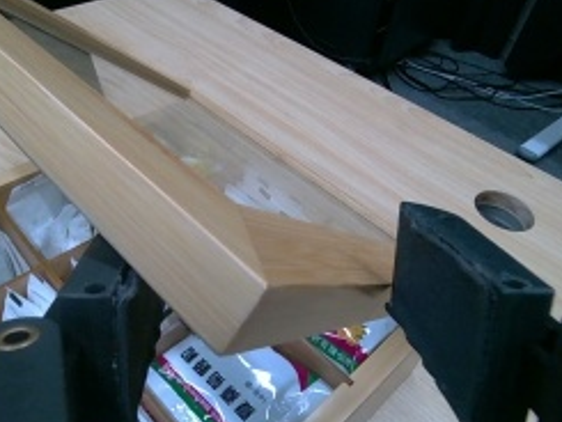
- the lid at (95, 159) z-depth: 7.6 cm
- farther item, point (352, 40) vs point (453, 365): point (352, 40)
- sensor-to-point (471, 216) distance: 43.1 cm
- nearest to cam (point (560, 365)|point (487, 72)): point (560, 365)
